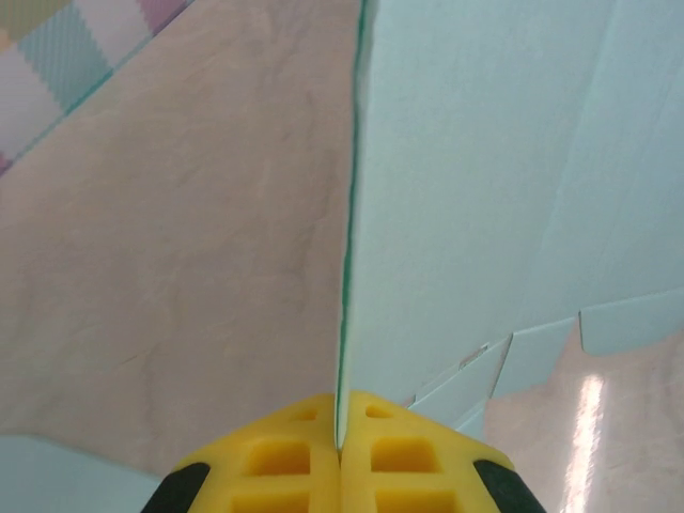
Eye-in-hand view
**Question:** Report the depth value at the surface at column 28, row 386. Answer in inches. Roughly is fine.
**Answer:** 13

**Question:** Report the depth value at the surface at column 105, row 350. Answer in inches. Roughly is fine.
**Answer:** 14

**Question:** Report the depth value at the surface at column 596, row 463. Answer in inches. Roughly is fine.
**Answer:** 12

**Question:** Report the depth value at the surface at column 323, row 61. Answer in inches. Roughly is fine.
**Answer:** 21

